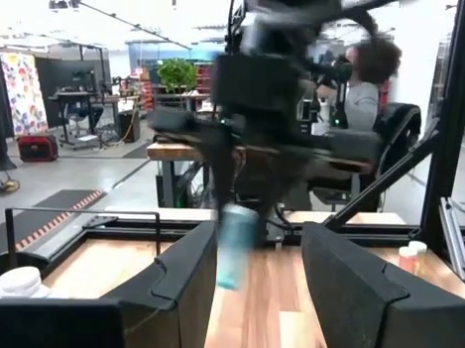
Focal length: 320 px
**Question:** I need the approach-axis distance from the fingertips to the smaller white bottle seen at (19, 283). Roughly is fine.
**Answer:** 19cm.

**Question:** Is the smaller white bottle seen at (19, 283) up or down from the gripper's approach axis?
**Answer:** Down.

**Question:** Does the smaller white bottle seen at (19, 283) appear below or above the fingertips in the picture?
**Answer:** Below.

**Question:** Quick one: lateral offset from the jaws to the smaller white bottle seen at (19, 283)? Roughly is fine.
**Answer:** Left: 25cm.

